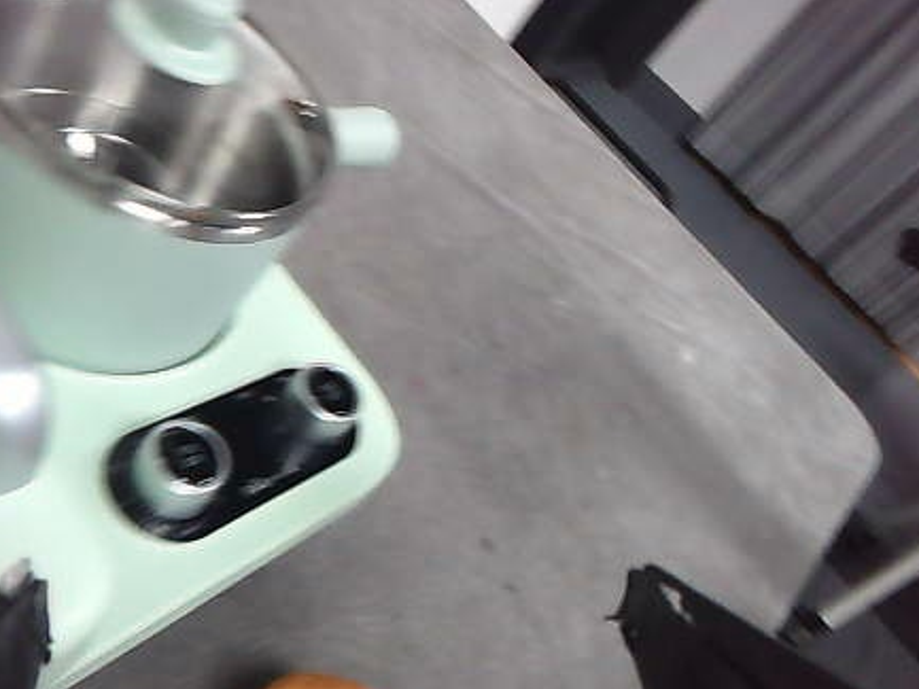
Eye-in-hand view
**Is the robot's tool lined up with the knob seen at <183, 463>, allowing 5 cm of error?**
No.

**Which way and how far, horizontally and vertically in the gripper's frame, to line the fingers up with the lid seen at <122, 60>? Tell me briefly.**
Shift 8.0 cm to the left and 5.3 cm up.

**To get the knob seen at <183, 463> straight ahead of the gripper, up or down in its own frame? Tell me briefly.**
Move the gripper down.

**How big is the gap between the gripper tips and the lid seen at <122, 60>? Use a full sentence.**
The Euclidean distance from the gripper fingertips to the lid seen at <122, 60> is 28.3 cm.

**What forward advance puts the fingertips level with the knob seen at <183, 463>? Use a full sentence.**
In the pointing direction, the distance still to close between the jaws and the knob seen at <183, 463> is 22.2 cm.

